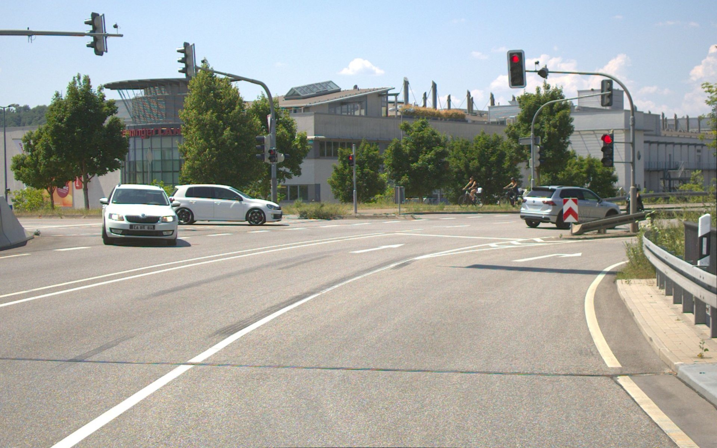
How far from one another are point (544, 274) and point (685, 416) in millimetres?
16187

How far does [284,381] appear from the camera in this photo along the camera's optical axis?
415 inches

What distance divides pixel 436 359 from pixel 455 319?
375 cm

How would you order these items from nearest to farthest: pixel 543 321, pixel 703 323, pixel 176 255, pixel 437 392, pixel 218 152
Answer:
pixel 437 392 → pixel 703 323 → pixel 543 321 → pixel 176 255 → pixel 218 152

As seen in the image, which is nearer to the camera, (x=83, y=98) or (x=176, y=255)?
(x=176, y=255)

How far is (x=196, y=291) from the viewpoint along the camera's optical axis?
19121mm

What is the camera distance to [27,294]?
1806cm

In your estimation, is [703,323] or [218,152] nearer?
[703,323]

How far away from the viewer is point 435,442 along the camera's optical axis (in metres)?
8.12

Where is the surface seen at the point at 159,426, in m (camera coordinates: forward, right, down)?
(8.47, -1.30, 1.36)

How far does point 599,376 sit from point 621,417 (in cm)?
225

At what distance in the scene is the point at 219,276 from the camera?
2242 cm

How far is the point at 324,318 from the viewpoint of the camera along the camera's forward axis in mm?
15829

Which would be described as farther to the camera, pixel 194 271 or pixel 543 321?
pixel 194 271

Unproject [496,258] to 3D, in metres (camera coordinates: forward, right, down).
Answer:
(30.21, 3.31, 0.91)

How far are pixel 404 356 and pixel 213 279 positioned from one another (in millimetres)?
9641

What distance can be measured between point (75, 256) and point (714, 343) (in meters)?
16.7

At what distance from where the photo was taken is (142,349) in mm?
12472

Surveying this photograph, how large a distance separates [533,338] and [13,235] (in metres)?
18.2

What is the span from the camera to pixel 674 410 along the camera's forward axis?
9.39 meters

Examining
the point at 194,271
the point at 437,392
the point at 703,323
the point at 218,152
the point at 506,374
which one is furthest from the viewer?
the point at 218,152

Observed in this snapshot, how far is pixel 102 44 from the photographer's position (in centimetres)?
4182

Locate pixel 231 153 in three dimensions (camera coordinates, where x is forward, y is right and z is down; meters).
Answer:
(71.76, -6.99, -3.66)
